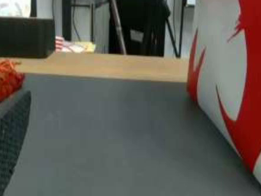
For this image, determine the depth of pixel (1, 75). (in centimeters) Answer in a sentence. Pixel (1, 75) is at a depth of 48.3 centimetres.
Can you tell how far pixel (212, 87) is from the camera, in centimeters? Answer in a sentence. Pixel (212, 87) appears at a camera distance of 38.3 centimetres.
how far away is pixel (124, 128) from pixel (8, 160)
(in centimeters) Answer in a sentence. The distance of pixel (8, 160) from pixel (124, 128) is about 29.7 centimetres.
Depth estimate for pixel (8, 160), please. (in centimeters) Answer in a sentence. Pixel (8, 160) is at a depth of 10.1 centimetres.
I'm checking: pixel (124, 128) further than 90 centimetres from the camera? No
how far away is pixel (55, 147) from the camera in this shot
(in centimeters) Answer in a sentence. The distance between the lens and pixel (55, 147) is 34.3 centimetres.
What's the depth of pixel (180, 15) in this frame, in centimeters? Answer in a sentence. From where the picture was taken, pixel (180, 15) is about 270.4 centimetres away.
